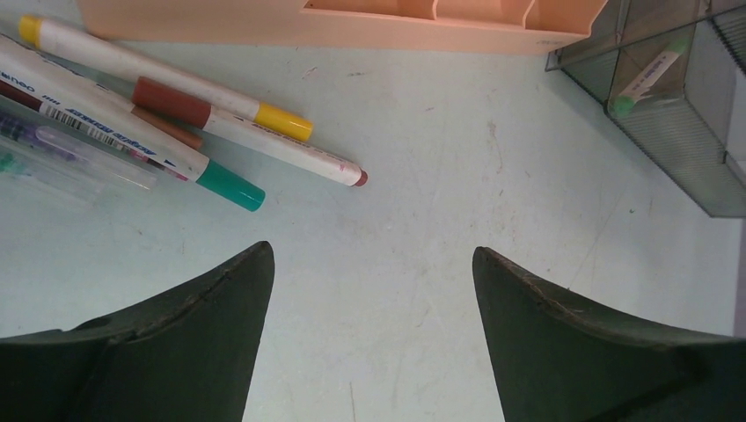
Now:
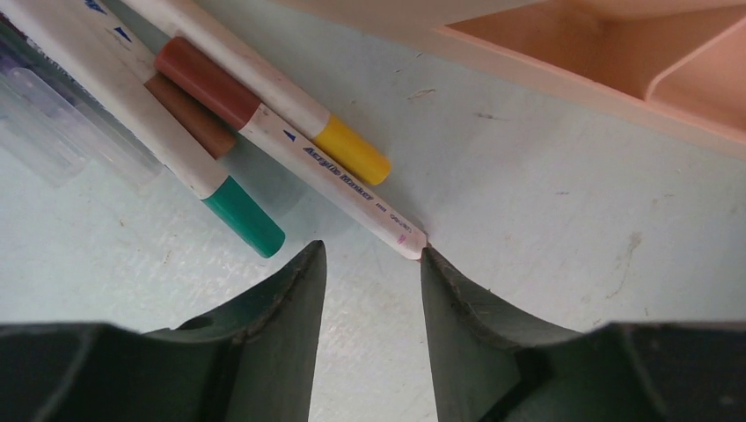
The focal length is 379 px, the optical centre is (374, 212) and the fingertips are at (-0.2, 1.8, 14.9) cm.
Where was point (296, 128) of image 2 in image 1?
[240, 115]
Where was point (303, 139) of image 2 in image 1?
[248, 120]
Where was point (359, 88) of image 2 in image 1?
[268, 81]
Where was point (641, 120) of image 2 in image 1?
[447, 43]
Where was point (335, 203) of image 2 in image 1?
[286, 160]
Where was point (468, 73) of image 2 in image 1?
[331, 50]
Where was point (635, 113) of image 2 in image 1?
[441, 39]
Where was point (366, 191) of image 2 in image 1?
[303, 143]
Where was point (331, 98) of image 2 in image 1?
[254, 93]
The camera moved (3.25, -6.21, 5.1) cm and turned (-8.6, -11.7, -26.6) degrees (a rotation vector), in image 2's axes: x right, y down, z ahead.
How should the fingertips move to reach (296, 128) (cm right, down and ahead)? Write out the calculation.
Match in image 1: (240, 115)
Lens distortion: small
Without the rotation = (240, 115) rotated by (8.6, 11.7, 26.6) degrees = (385, 24)
Parallax in y = 24 - 128 = -104 px
Pixels from centre = 24 - 212 = -188 px
Depth = (focal length * move down - pixels from centre * move ahead) / parallax = (379 * (-6.21) - (-188) * 5.1) / (-104) = (-2353.59 - (-958.8)) / (-104) = -1394.79 / (-104) = 13.4 cm
Right of the camera = (x - centre x) * depth / focal length = (296 - 374) * 13.4 / 379 = -2.8 cm
Down from the camera = (y - centre y) * depth / focal length = (128 - 212) * 13.4 / 379 = -3.0 cm
Offset = (right, down, depth) - fingertips = (-2.8, -3.0, 13.4) - (-0.2, 1.8, 14.9) = (-2.6, -4.8, -1.5) cm
Between the fingers? no
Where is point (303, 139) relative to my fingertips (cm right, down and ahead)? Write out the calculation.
Match in image 1: (248, 120)
Lens distortion: small
Without the rotation = (248, 120) rotated by (8.6, 11.7, 26.6) degrees = (390, 32)
Parallax in y = 32 - 139 = -107 px
Pixels from centre = 32 - 212 = -180 px
Depth = (focal length * move down - pixels from centre * move ahead) / parallax = (379 * (-6.21) - (-180) * 5.1) / (-107) = (-2353.59 - (-918)) / (-107) = -1435.59 / (-107) = 13.4 cm
Right of the camera = (x - centre x) * depth / focal length = (303 - 374) * 13.4 / 379 = -2.5 cm
Down from the camera = (y - centre y) * depth / focal length = (139 - 212) * 13.4 / 379 = -2.6 cm
Offset = (right, down, depth) - fingertips = (-2.5, -2.6, 13.4) - (-0.2, 1.8, 14.9) = (-2.3, -4.4, -1.5) cm
Between the fingers? no
